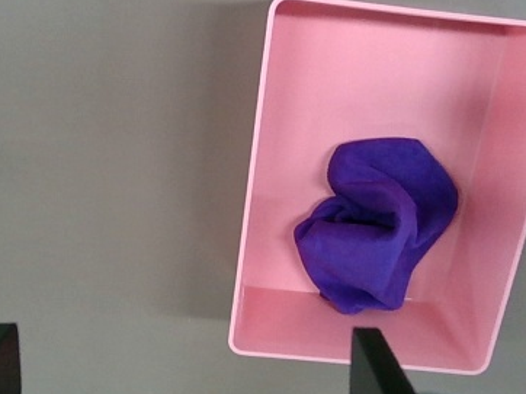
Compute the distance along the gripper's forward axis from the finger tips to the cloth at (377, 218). about 0.376 meters
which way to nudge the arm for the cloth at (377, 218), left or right right
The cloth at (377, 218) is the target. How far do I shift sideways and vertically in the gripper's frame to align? 0.158 meters to the right, 0.066 meters down
